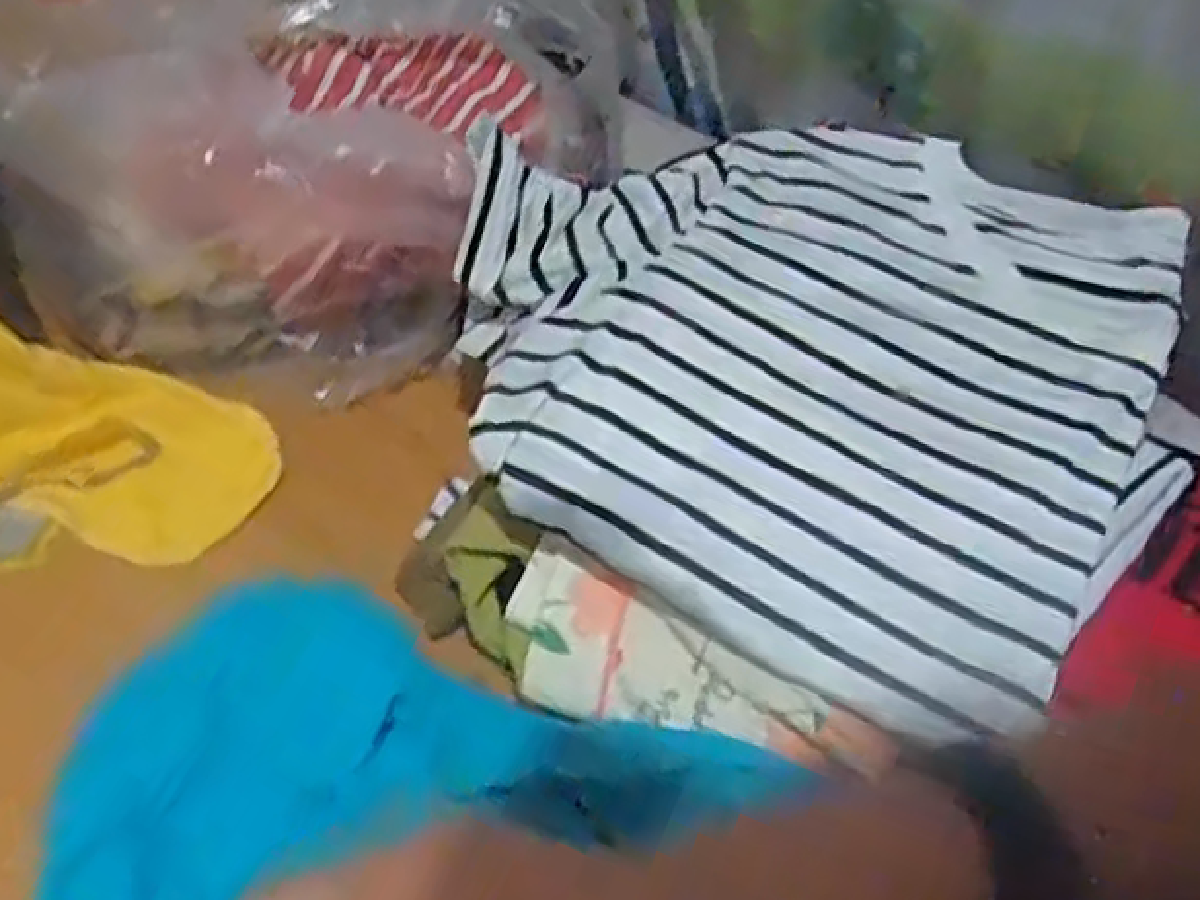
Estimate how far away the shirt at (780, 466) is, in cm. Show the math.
Endpoints: (456, 341), (1177, 336)
Physical size ~ 33.3 cm
Apparent size = sqrt((1177 - 456)**2 + (341 - 336)**2) = 721 px
Focal length ~ 1130 px
Distance from the camera = focal length * physical size / apparent size = 1130 * 33.3 / 721 = 52.2 cm
